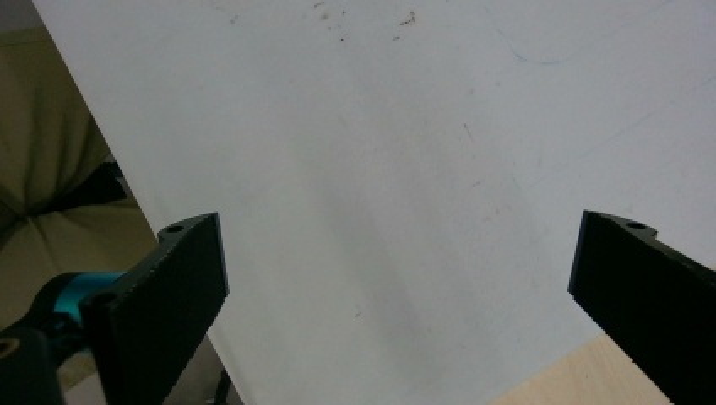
Q: Along the viewing direction, how far away is the surface at 98,181?
A: 478 mm
Q: What is the depth value of the surface at 291,360?
A: 259 mm
Q: Estimate the camera's range to the surface at 453,98.
A: 279 mm
Q: Estimate the camera's range to the surface at 260,44.
A: 274 mm
